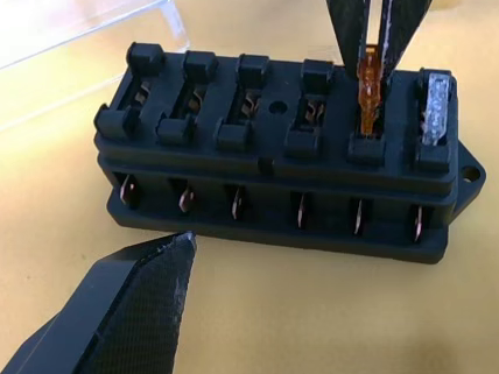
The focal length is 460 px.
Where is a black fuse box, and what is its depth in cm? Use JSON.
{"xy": [244, 148], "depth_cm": 11.0}
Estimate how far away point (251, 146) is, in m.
0.112
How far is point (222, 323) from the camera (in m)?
0.118
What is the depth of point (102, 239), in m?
0.134
